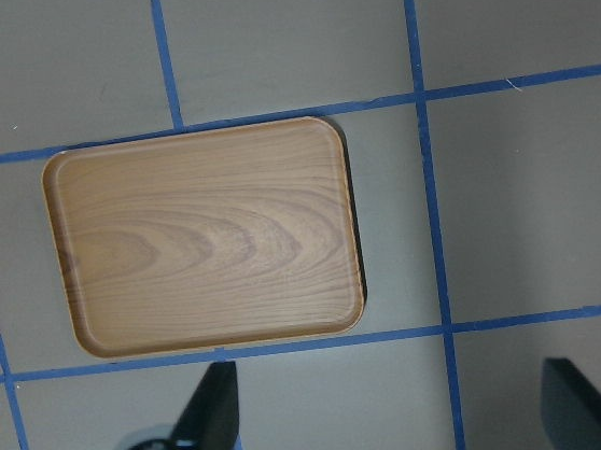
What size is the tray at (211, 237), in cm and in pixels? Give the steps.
Actual size ≈ 31.4 cm
Edges: (59, 261), (353, 220)
Size in the image = √((353 - 59)² + (261 - 220)²) = 297 px
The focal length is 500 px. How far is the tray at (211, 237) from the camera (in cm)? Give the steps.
Distance from the camera = focal length × actual size / size in the image = 500 × 31.4 / 297 = 52.9 cm
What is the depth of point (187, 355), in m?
0.54
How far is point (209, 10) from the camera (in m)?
0.49
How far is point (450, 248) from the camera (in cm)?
51.0
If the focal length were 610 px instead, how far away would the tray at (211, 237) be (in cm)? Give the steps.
Distance from the camera = focal length × actual size / size in the image = 610 × 31.4 / 297 = 64.5 cm
